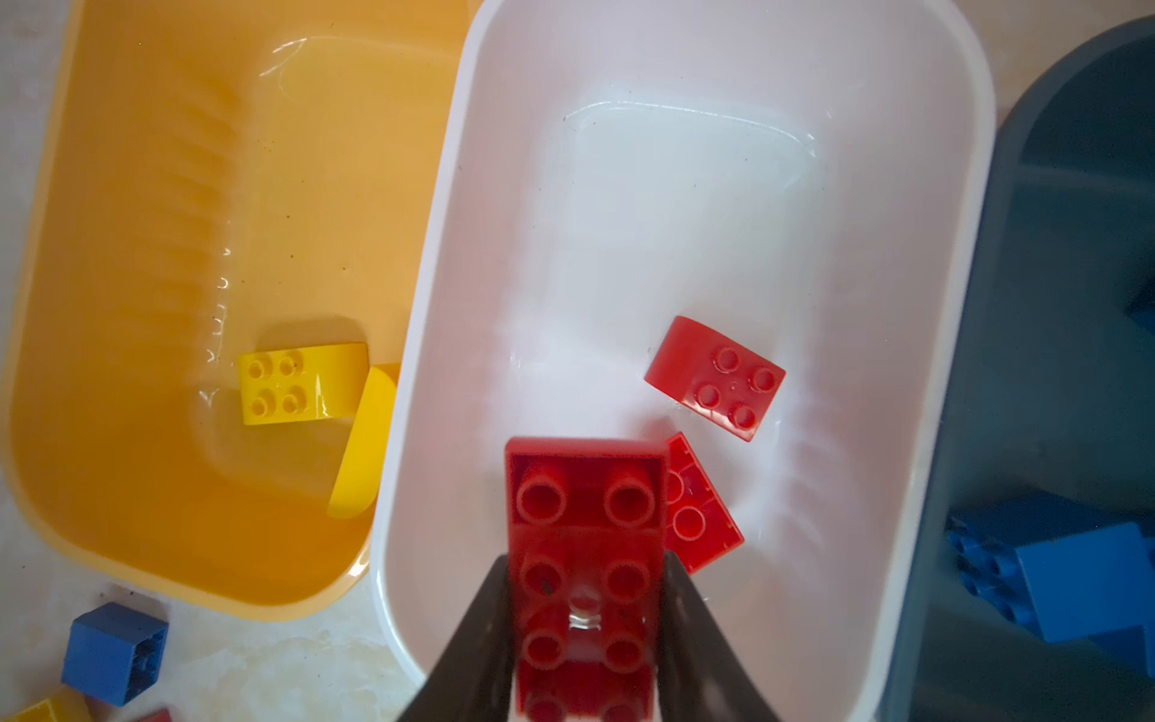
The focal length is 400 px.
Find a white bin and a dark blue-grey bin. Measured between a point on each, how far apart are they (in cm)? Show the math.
White bin: at (723, 161), depth ≈ 18.5 cm
Dark blue-grey bin: at (1048, 412), depth ≈ 17.0 cm
Difference across the image ≈ 16.9 cm
Depth difference = 18.5 − 17.0 = 1.5 cm
Distance = √(difference across the image² + depth difference²) = √(16.9² + 1.5²) = 17.0 cm
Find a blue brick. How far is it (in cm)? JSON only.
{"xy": [114, 653], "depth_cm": 20.5}
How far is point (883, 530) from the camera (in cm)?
12.3
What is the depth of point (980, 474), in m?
0.173
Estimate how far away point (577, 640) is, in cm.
8.3
